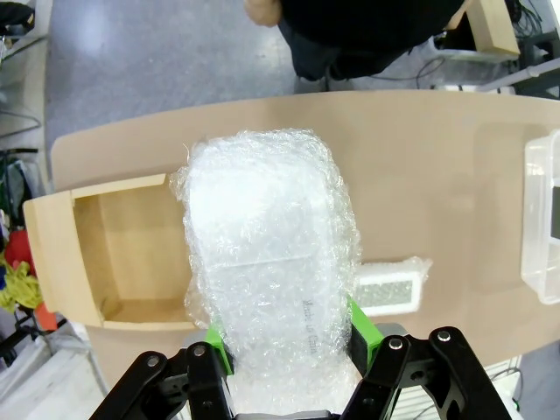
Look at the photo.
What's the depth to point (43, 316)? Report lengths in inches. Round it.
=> about 52 in
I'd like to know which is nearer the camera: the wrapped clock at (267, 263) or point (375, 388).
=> point (375, 388)
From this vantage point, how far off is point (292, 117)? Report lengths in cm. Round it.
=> about 50 cm
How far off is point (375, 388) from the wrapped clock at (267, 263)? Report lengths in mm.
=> about 52 mm
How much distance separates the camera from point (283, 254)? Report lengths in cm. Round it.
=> about 10 cm
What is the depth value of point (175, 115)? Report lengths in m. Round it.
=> about 0.50 m
